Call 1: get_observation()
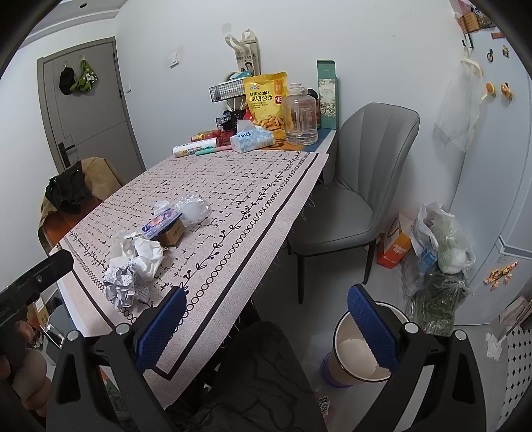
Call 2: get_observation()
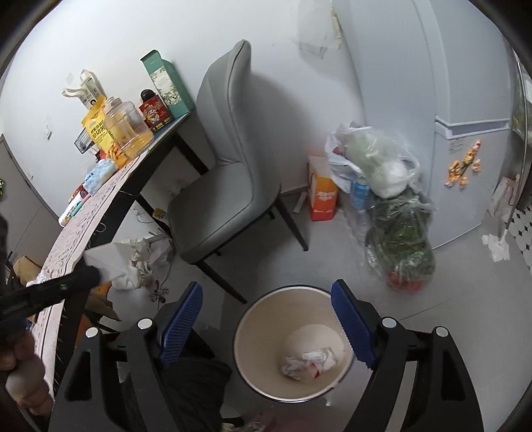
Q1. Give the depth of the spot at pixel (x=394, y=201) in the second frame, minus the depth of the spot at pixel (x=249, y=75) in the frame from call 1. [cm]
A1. -31.4 centimetres

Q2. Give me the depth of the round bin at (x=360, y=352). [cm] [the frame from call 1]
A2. 59.8 centimetres

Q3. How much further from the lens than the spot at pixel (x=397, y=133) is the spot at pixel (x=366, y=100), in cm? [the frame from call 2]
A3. 11.3 centimetres

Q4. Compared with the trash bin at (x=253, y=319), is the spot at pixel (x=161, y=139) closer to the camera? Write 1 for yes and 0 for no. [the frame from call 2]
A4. 0

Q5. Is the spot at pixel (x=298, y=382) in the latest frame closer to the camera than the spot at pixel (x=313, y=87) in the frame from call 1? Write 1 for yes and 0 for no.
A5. 1

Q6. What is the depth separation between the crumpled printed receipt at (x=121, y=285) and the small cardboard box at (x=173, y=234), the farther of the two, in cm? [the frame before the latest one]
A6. 12.4 centimetres

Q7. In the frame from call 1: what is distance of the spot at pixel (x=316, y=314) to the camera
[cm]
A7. 98.3 centimetres

